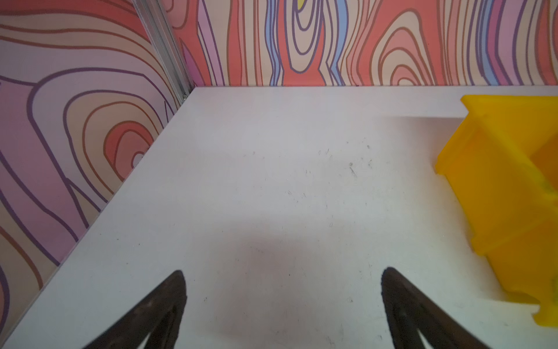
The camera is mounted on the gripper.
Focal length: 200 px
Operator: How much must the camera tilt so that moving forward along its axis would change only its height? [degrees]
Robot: 40
